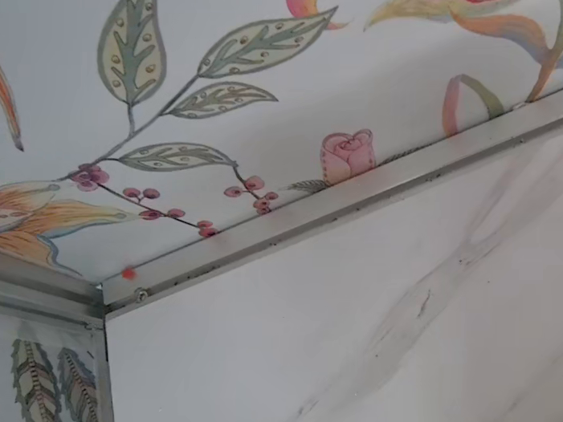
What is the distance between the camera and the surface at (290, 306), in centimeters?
about 43.5 centimeters
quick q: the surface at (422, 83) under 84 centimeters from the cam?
yes
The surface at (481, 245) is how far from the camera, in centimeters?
about 37.7 centimeters
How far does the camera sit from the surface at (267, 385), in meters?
about 0.421 meters
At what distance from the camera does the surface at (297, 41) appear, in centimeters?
about 35.4 centimeters
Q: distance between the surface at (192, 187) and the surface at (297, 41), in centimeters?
about 15.3 centimeters
